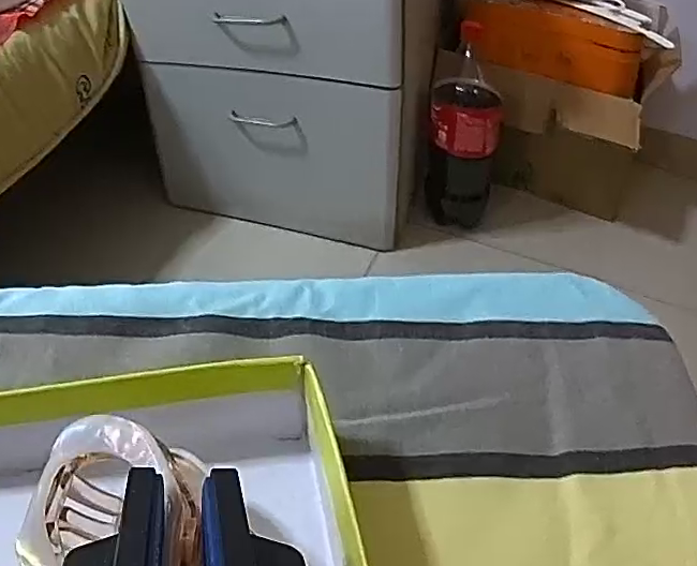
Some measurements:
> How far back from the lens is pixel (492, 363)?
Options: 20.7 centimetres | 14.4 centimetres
20.7 centimetres
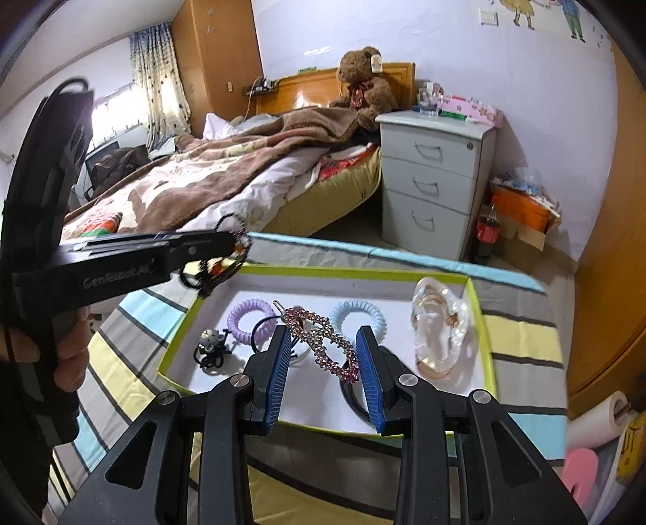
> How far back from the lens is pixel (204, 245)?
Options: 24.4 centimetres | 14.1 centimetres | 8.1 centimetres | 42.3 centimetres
14.1 centimetres
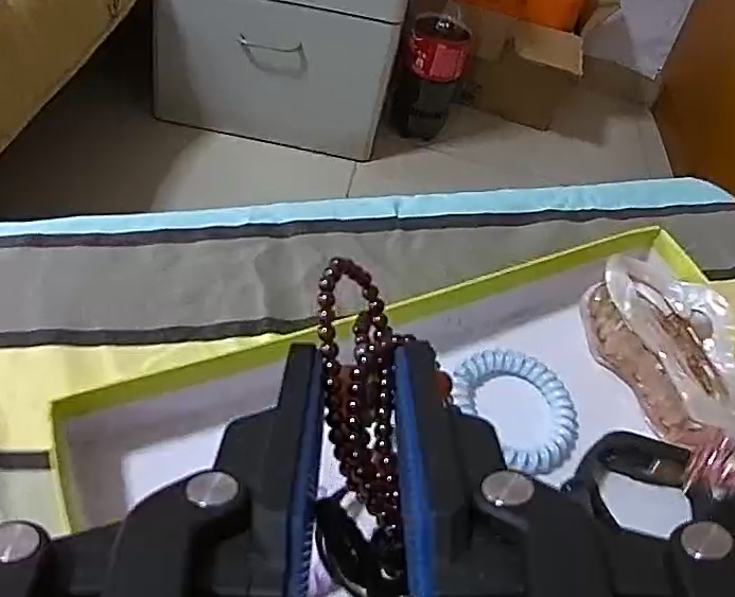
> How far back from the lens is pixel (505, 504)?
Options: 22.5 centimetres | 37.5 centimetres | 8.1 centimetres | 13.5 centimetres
8.1 centimetres
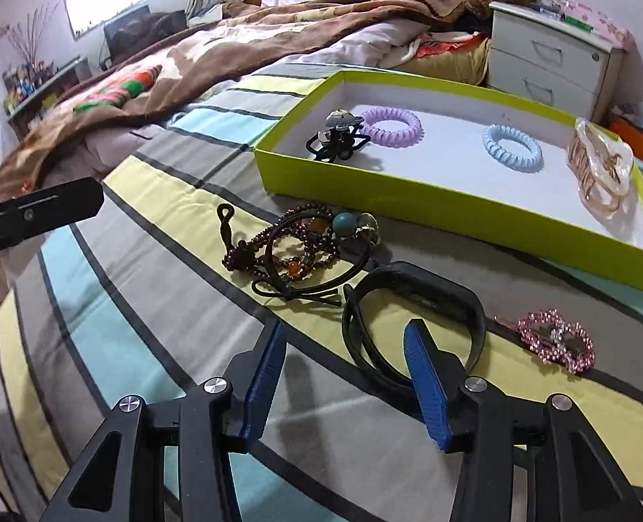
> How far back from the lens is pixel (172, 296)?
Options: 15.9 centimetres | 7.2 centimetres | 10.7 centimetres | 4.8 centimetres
15.9 centimetres
